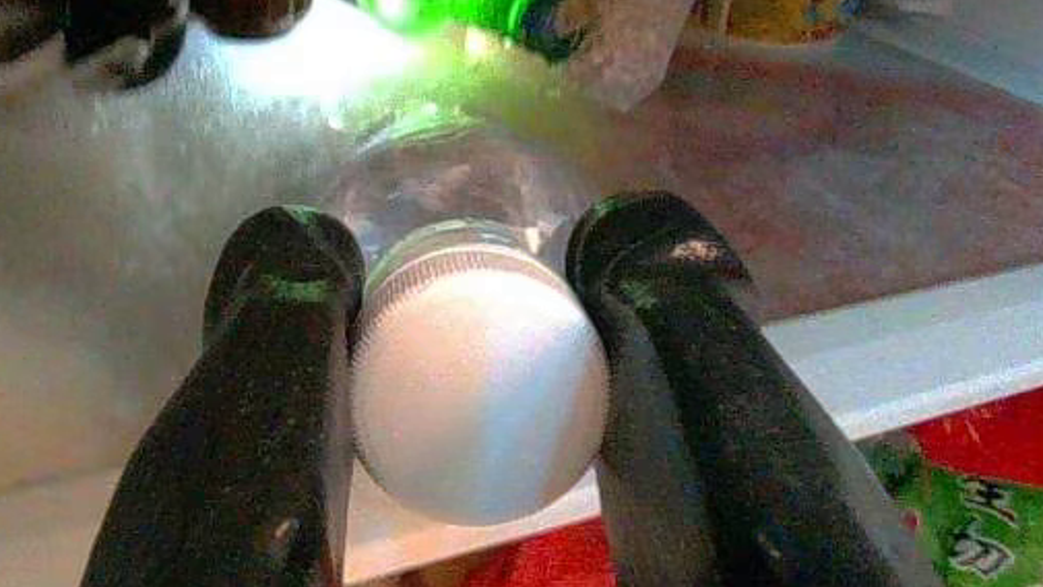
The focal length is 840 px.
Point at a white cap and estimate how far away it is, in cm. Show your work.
Pixel: (478, 360)
Edges: (472, 524), (488, 243)
Size in the image = √((488 - 472)² + (524 - 243)²) = 281 px
Actual size ≈ 2.9 cm
Distance from the camera = focal length · actual size / size in the image = 840 · 2.9 / 281 = 8.7 cm
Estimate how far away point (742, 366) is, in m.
0.068
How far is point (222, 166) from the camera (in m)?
0.280
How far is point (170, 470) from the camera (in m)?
0.062
